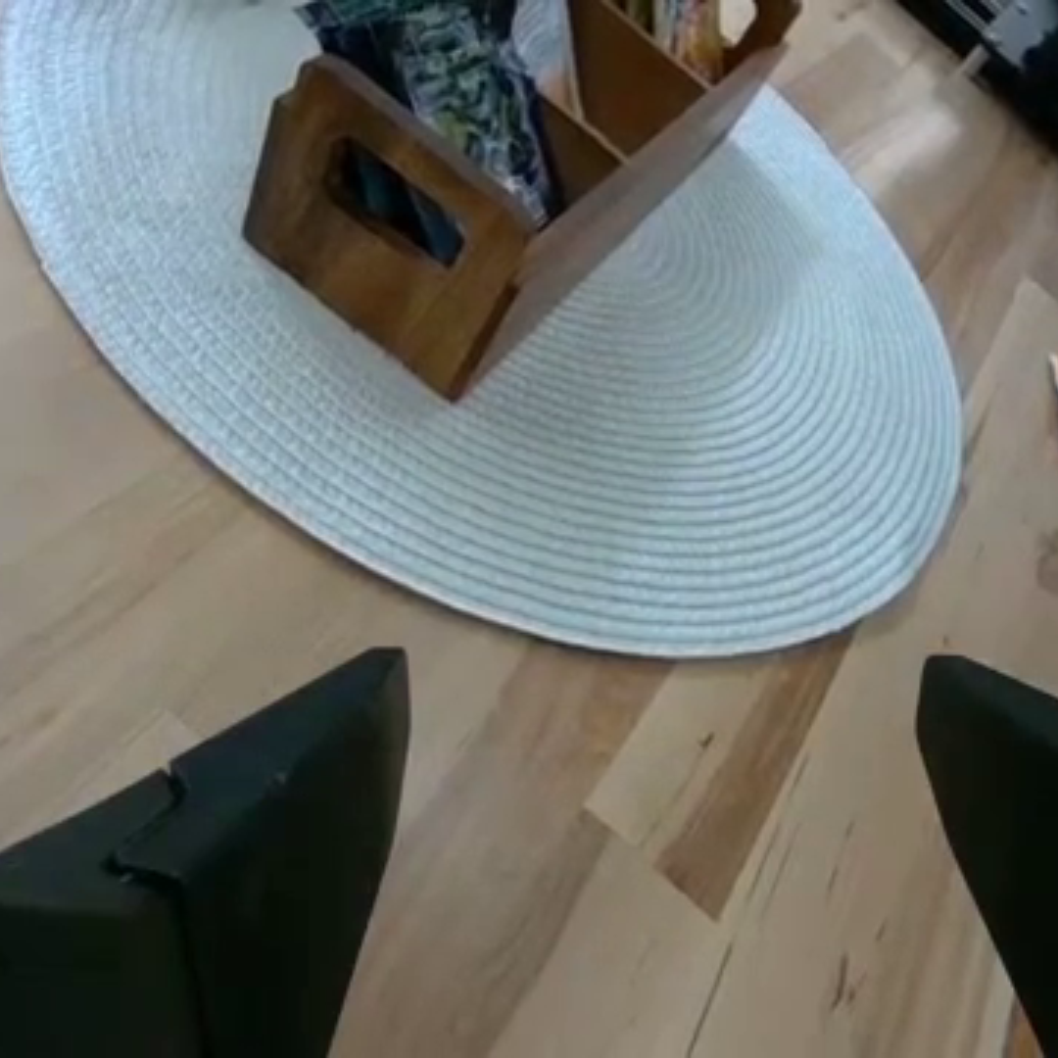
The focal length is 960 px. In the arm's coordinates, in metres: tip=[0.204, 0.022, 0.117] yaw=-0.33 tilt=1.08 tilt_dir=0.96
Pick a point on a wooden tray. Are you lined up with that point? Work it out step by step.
Wooden tray: pixel (445, 312)
Spot straight below the gripper: (369, 955)
Gap right in the image ≈ -0.014 m (measured in the arm's xy plane; from this camera angle, the point appears right of the landing spot)
Gap up in the image ≈ 0.160 m
Image right, in the arm's axes = (cos(yaw), sin(yaw)) = (cos(-0.33), sin(-0.33)) = (0.946, -0.324)
Image up, in the arm's axes = (-sin(yaw), cos(yaw)) = (0.324, 0.946)
Move = gap right × image right + gap up × image up = -0.014 × (0.946, -0.324) + 0.160 × (0.324, 0.946) = (0.039, 0.156) m
Goal = tip + move = (0.204, 0.022) + (0.039, 0.156) = (0.243, 0.178) m
Distance to move = √(0.039² + 0.156²) = 0.161 m
Lined up (within 0.02 m)? 0.161 ≥ 0.02, so no
